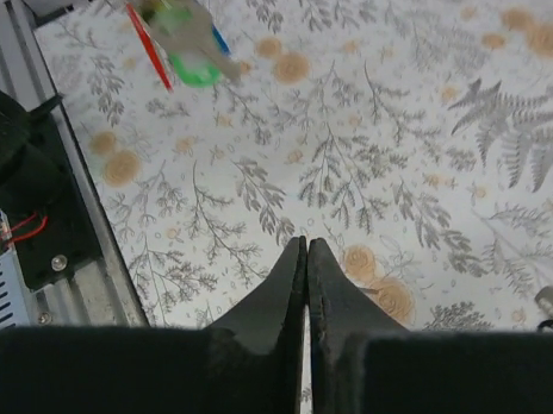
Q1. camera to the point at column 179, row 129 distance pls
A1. 48.5 centimeters.

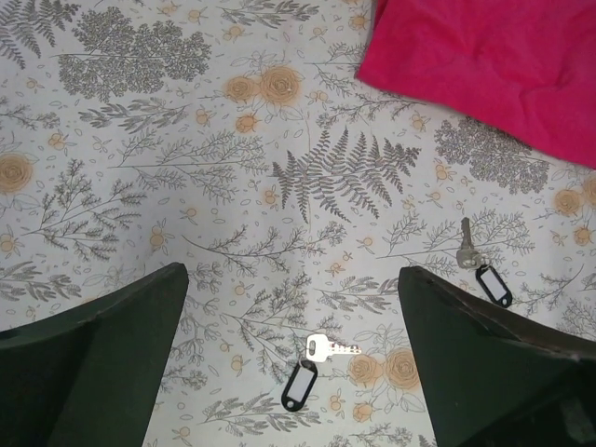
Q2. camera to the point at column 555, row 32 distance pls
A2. 39.7 centimeters.

